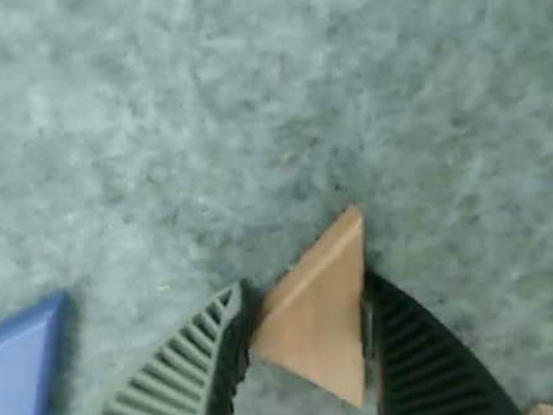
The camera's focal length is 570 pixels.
camera to the tan triangle at (321,327) distance pls
Report lengths in centimeters. Roughly is fine. -> The camera is 11 centimetres from the tan triangle at (321,327).
the camera and point (291,316) more than 6 centimetres apart? (yes/no) -> Yes
Estimate the camera's range to point (107,147). Report lengths in centimeters. Roughly is fine. -> I'd estimate 10 centimetres.
Need depth of point (242,73) from the camera. Report lengths in centimeters. Roughly is fine. -> Roughly 10 centimetres.
How far away does point (510,255) sit from the point where this was shot? Report lengths in centimeters. Roughly is fine. -> Maybe 11 centimetres.
How far is point (390,375) from me, looking through this camera? Report lengths in centimeters. Roughly is fine. -> 9 centimetres.
Please tell me the depth of point (356,325) as seen from the camera. Report lengths in centimeters. Roughly is fine. -> Depth: 11 centimetres.
Find the depth of point (271,354). Report lengths in centimeters. Roughly is fine. -> Roughly 11 centimetres from the viewpoint.
